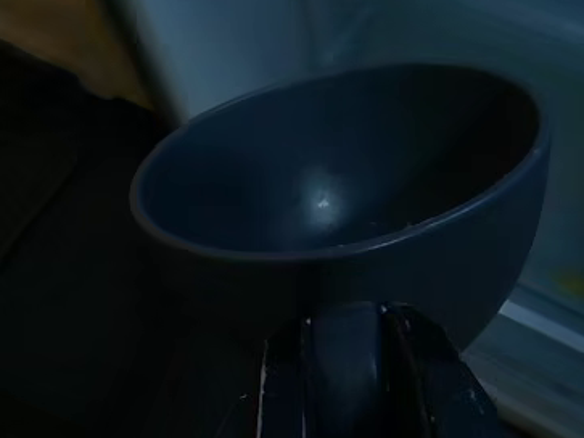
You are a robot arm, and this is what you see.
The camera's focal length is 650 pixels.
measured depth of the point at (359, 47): 506 mm
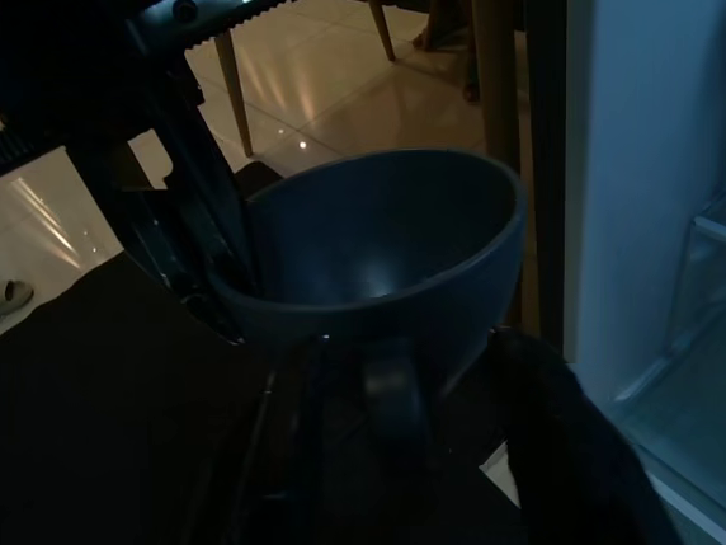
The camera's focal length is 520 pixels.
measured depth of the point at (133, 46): 119 mm
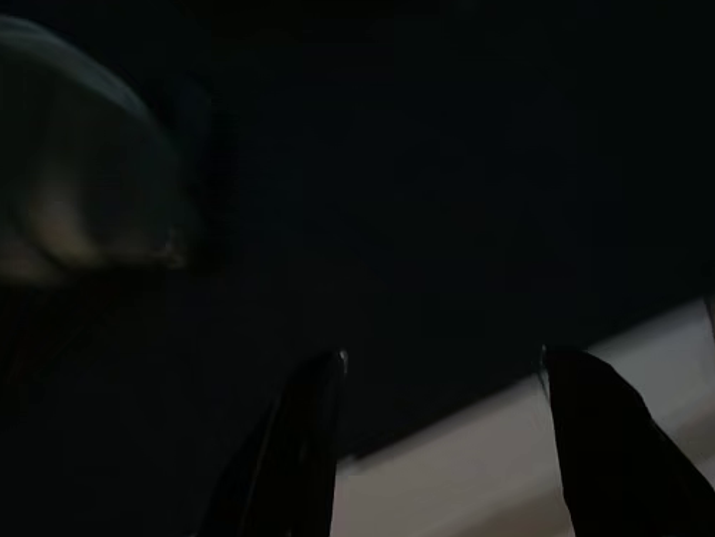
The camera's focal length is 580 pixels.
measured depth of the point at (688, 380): 594 mm
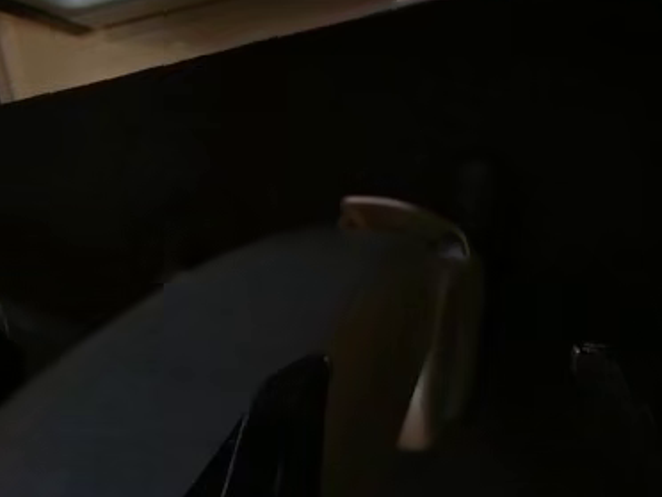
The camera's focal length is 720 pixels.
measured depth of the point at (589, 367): 102 mm
